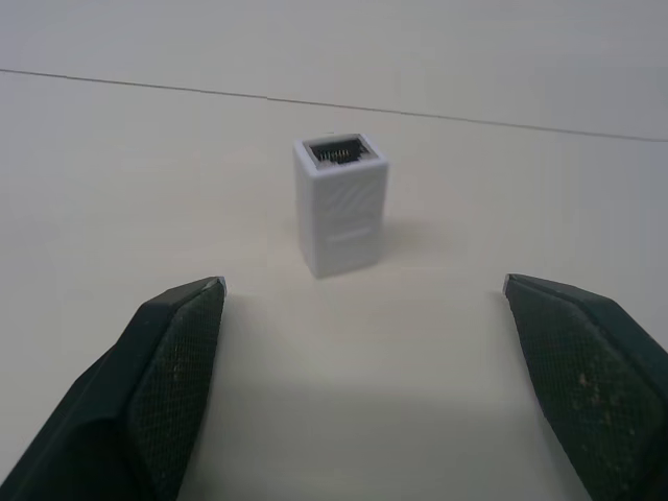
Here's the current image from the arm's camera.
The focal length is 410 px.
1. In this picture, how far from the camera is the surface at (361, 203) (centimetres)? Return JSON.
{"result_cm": 10.8}
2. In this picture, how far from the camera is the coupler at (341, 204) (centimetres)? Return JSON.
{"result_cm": 10.6}
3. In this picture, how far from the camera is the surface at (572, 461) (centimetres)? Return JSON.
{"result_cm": 7.1}
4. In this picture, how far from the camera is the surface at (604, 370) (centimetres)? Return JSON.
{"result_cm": 6.4}
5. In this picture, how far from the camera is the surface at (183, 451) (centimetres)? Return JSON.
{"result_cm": 7.2}
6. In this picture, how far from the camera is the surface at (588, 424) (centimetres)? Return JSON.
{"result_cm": 6.7}
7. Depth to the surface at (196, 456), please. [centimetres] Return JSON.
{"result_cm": 8.8}
